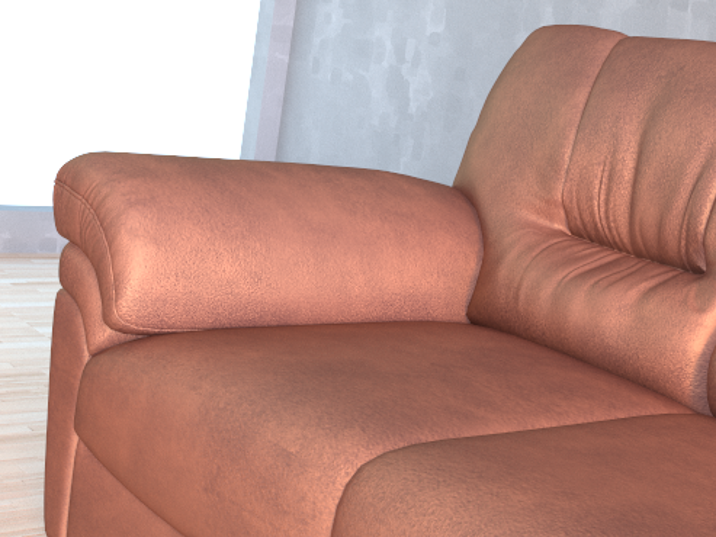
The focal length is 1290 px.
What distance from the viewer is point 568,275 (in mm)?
1991

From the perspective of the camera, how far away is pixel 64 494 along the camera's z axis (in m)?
1.99

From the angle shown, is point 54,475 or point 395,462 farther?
point 54,475

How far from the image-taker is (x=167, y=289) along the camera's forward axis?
186 centimetres

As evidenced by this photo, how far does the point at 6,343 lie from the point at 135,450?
159 cm

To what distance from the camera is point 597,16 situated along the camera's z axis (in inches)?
136

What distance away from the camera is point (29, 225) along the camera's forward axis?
14.0ft

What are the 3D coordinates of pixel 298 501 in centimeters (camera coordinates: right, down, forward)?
(-7, 26, 148)

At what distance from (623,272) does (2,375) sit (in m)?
1.61

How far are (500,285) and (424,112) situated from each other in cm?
203

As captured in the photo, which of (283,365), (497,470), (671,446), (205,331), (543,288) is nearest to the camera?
(497,470)

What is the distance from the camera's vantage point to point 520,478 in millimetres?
1376

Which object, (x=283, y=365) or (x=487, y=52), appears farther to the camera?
(x=487, y=52)

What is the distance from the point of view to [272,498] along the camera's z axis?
1.51 m

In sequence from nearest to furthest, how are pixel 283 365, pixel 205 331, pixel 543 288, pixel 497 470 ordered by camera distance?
pixel 497 470 < pixel 283 365 < pixel 205 331 < pixel 543 288

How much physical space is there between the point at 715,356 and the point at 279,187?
2.42ft

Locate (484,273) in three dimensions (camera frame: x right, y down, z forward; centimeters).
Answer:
(21, 1, 216)

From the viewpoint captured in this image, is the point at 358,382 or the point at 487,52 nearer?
the point at 358,382

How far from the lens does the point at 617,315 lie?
1.88 m

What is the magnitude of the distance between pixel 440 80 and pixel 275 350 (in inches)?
92.9

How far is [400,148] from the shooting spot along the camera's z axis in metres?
4.15

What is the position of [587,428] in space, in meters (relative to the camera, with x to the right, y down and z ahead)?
(0.29, 0.20, 1.60)

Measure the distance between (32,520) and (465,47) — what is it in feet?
7.09
